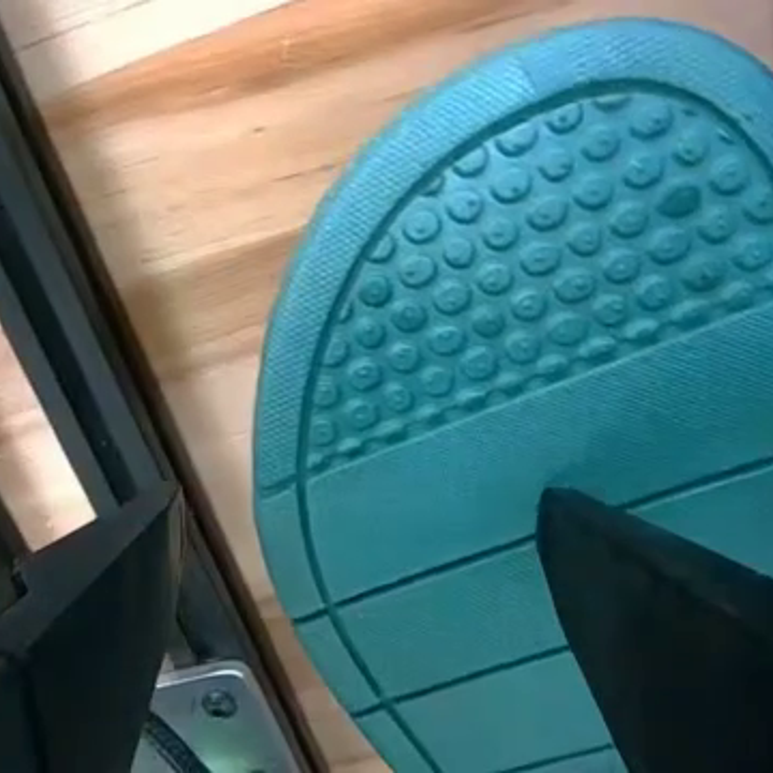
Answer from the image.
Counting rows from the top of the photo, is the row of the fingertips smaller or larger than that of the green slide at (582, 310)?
Larger.
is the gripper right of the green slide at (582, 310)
No.
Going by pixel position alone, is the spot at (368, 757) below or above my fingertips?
Below.
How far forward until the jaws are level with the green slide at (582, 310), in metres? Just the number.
0.008
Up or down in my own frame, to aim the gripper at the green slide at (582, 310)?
up
